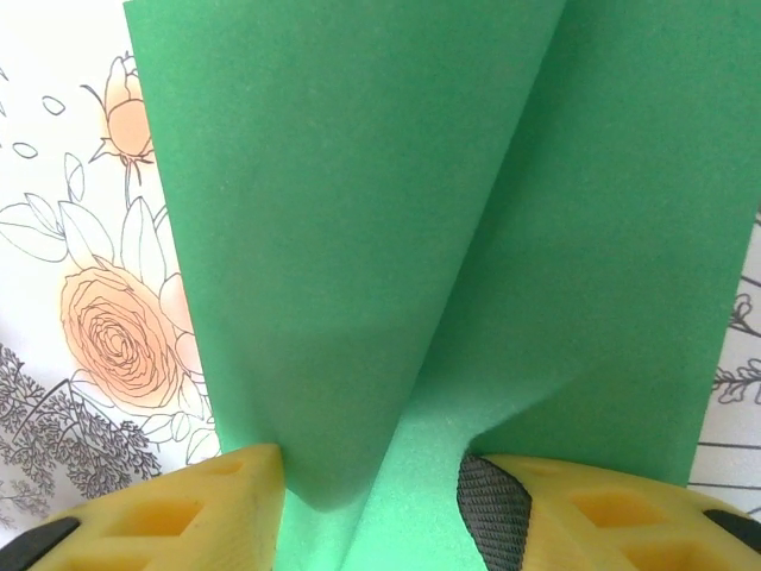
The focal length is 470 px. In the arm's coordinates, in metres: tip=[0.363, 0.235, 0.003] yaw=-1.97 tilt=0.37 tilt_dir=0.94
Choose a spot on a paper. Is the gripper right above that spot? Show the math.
Paper: at (357, 239)
Spot straight below the gripper: (389, 462)
Error right in the image ≈ -0.003 m
Error up in the image ≈ 0.048 m
Image right, in the arm's axes = (cos(yaw), sin(yaw)) = (cos(-1.97), sin(-1.97)) = (-0.389, -0.921)
Image up, in the arm's axes = (-sin(yaw), cos(yaw)) = (0.921, -0.389)
Move = error right · image right + error up · image up = -0.003 · (-0.389, -0.921) + 0.048 · (0.921, -0.389) = (0.045, -0.016) m
New position = tip + move = (0.363, 0.235) + (0.045, -0.016) = (0.408, 0.219) m
Distance to move = √(0.045² + (-0.016)²) = 0.048 m
Lined up (within 0.02 m)? 0.048 ≥ 0.02, so no
